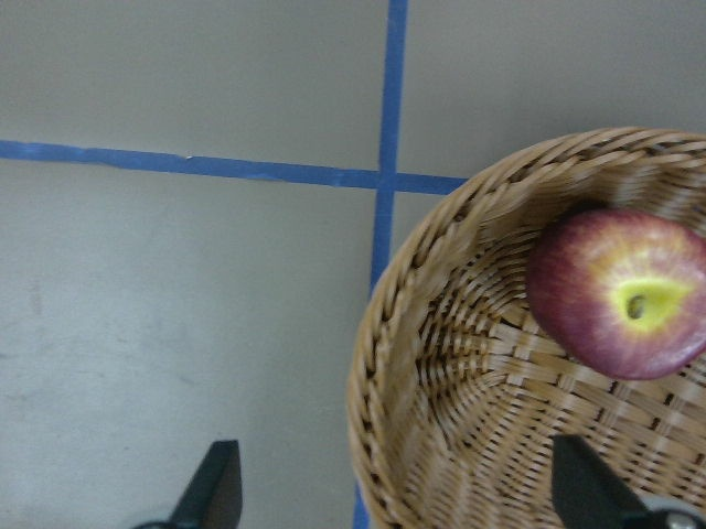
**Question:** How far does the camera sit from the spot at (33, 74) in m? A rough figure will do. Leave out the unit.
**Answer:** 0.27

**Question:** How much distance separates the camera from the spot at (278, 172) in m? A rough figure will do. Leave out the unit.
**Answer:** 0.28

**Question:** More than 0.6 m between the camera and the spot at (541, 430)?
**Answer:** no

